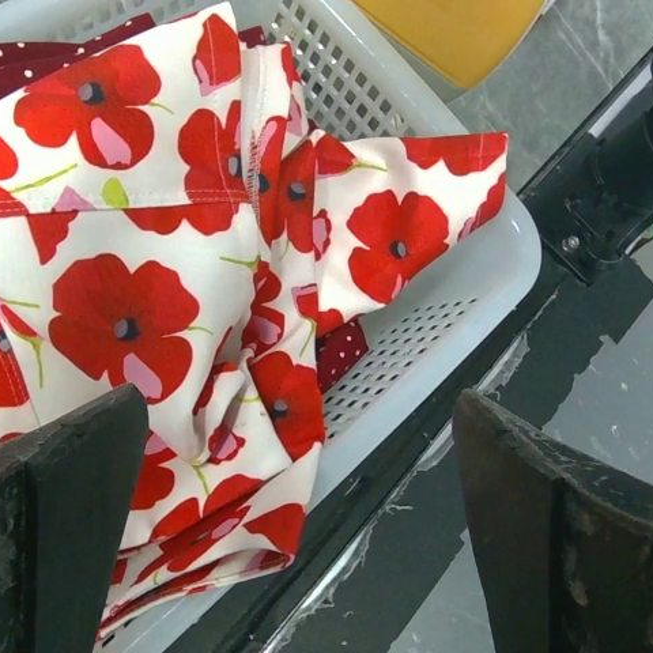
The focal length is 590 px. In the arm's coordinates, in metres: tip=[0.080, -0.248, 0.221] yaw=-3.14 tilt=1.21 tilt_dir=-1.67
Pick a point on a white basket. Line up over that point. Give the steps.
White basket: pixel (369, 98)
Going straight down, the gripper lands at: (233, 447)
Offset right in the image ~ 0.064 m
Offset up in the image ~ 0.197 m
Image right, in the arm's axes = (cos(yaw), sin(yaw)) = (cos(-3.14), sin(-3.14)) = (-1.000, -0.002)
Image up, in the arm's axes = (-sin(yaw), cos(yaw)) = (0.002, -1.000)
Move = offset right * image right + offset up * image up = 0.064 * (-1.000, -0.002) + 0.197 * (0.002, -1.000) = (-0.064, -0.197) m
Goal = tip + move = (0.080, -0.248) + (-0.064, -0.197) = (0.016, -0.445) m
Length of the move = sqrt((-0.064)**2 + (-0.197)**2) = 0.207 m
Lined up before moving (within 0.02 m)? 0.207 >= 0.02, so no
